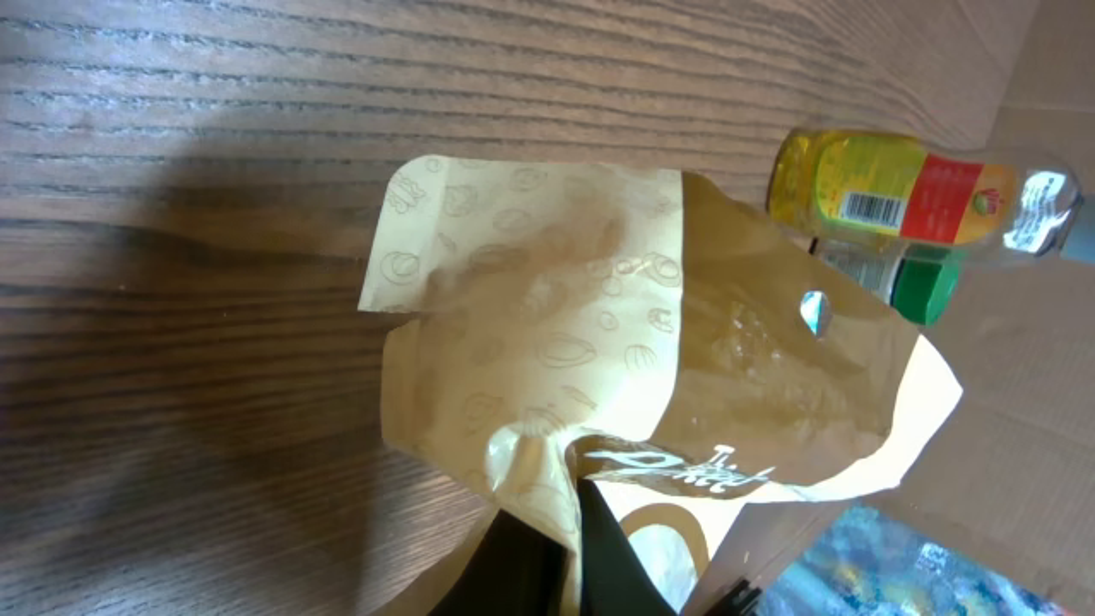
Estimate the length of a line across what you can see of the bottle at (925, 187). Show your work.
Real size ≈ 5.7 cm
Opposite edges: (916, 258), (931, 148)
Apparent size = √((931 − 916)² + (258 − 148)²) = 111 px
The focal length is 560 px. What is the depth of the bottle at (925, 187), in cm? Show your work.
Distance from the camera = focal length × real size / apparent size = 560 × 5.7 / 111 = 28.8 cm
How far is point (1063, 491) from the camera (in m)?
0.674
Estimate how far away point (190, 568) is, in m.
0.162
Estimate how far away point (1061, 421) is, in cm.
66.6
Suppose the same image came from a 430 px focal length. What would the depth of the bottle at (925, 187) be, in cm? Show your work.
Distance from the camera = focal length × real size / apparent size = 430 × 5.7 / 111 = 22.1 cm
